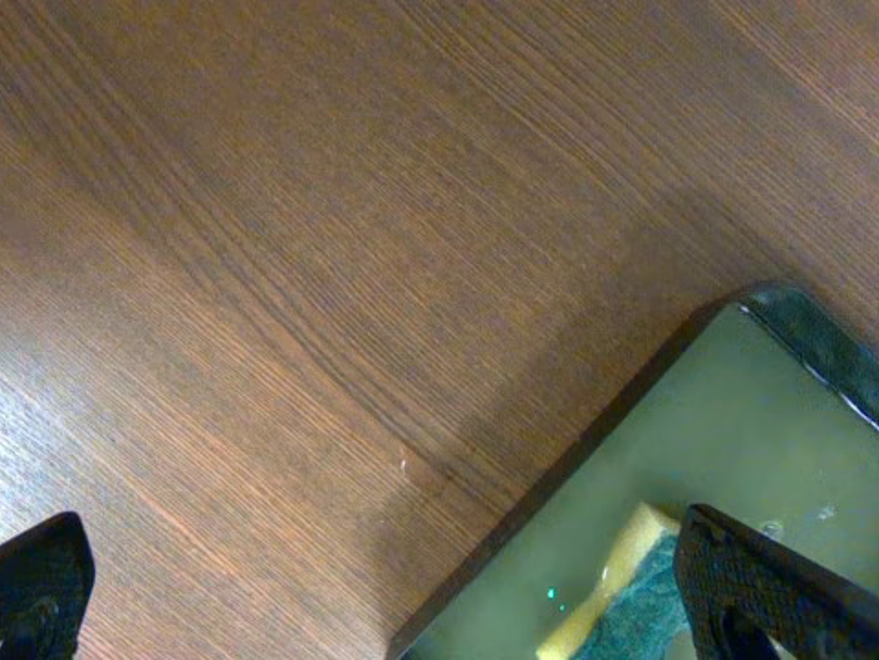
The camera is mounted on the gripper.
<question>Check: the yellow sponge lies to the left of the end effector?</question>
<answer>No.</answer>
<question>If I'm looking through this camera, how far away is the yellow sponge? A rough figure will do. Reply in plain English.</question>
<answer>Depth: 292 millimeters.</answer>
